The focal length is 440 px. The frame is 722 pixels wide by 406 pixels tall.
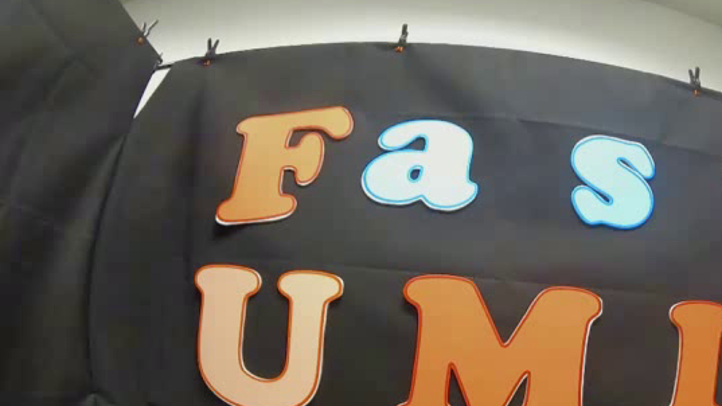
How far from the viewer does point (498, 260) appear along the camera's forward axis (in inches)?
27.84

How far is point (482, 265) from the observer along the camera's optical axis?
71.0 centimetres

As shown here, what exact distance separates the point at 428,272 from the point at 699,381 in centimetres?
54.3

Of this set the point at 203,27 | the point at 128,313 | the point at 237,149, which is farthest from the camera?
the point at 203,27

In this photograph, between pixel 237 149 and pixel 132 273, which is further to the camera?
pixel 237 149

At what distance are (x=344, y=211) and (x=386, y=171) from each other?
0.123 m

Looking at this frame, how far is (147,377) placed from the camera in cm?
76.8

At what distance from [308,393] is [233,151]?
62.3cm

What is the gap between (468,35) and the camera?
2.087 m

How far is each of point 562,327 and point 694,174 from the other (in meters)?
0.501

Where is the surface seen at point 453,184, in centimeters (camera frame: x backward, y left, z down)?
(-81.2, -17.4, -4.2)

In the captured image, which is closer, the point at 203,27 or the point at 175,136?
the point at 175,136

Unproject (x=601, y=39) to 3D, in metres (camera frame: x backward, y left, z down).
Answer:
(-1.987, -1.219, -1.126)

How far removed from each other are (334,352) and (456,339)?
218 millimetres

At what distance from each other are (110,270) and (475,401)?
2.638 feet

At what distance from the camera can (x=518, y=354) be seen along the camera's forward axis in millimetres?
630

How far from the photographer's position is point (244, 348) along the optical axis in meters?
0.760

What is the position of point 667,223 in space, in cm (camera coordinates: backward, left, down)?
(-66.9, -57.3, 1.6)

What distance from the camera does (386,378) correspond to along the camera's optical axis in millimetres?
675

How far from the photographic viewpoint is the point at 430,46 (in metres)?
1.076

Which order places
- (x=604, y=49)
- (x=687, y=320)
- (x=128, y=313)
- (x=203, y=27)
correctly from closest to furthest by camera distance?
(x=687, y=320), (x=128, y=313), (x=604, y=49), (x=203, y=27)

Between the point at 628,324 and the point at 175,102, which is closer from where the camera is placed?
the point at 628,324

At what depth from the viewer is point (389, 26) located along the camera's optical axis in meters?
2.194
